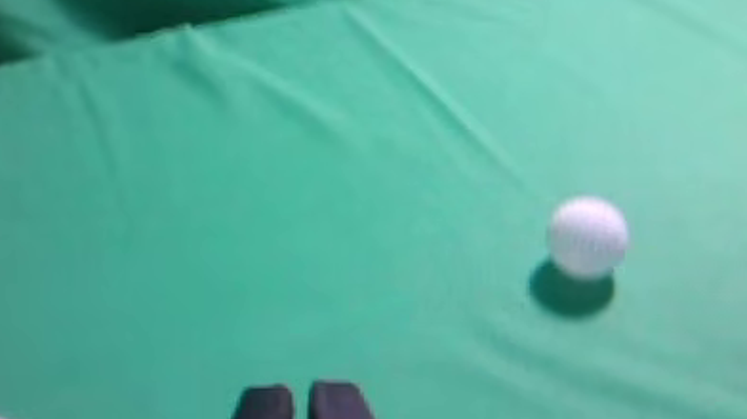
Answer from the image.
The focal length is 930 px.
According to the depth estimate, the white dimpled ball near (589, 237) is 46.0 centimeters from the camera.
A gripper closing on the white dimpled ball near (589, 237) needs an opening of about 3.7 centimeters.
